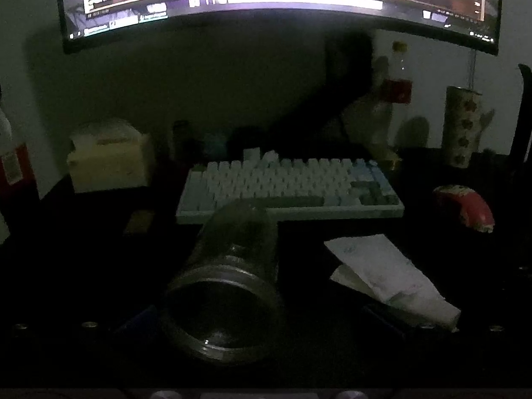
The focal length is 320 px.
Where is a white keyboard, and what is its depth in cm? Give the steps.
Pixel: (315, 188)
Edge pixels: (182, 193), (390, 186)
Size in the image = sqrt((390 - 182)^2 + (193 - 186)^2) = 208 px
Actual size: about 29.9 cm
Distance = focal length * actual size / size in the image = 320 * 29.9 / 208 = 46.0 cm
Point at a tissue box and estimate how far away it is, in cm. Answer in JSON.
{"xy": [105, 163], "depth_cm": 47.7}
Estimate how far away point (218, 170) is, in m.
0.47
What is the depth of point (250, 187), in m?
0.44
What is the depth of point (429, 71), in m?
0.57
